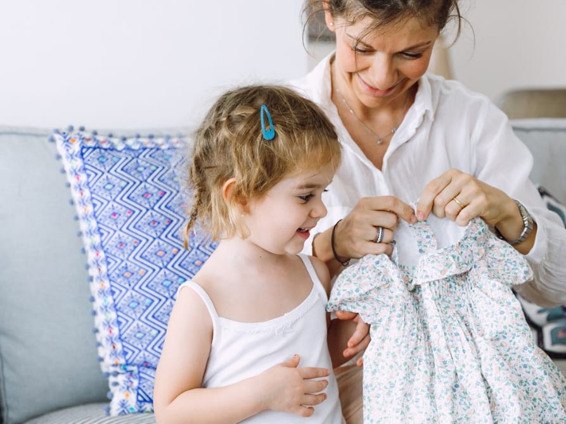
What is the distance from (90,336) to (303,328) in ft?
1.85

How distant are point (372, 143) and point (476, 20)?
12.9ft

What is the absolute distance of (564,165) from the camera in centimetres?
197

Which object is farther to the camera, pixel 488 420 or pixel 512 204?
pixel 512 204

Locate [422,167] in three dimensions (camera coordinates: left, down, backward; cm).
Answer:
(-26, -8, -139)

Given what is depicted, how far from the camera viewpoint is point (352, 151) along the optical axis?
1.33 meters

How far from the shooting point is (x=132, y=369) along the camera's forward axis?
1425 millimetres

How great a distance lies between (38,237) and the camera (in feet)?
4.93

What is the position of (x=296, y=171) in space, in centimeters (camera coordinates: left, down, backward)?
(-2, -6, -106)

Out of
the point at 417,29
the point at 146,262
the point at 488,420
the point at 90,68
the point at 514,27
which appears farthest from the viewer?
the point at 514,27

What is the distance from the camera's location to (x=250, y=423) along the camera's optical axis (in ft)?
3.54

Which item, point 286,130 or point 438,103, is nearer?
point 286,130

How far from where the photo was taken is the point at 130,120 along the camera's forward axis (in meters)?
1.76

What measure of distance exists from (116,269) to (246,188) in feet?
1.56

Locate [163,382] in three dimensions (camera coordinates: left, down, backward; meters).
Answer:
(0.16, 0.23, -1.05)

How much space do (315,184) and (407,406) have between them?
34 cm

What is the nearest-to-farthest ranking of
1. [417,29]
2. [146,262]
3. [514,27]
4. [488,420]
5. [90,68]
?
1. [488,420]
2. [417,29]
3. [146,262]
4. [90,68]
5. [514,27]

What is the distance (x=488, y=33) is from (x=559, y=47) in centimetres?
67

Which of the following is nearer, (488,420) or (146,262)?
(488,420)

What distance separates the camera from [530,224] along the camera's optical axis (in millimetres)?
1207

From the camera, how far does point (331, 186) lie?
53.1 inches

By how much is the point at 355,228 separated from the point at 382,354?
0.19m

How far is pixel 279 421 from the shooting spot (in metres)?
1.08
